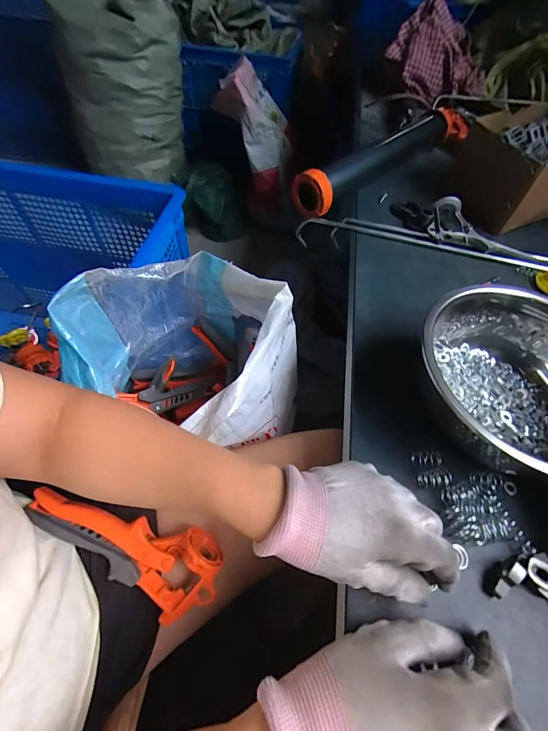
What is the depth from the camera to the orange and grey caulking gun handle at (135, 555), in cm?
33.0
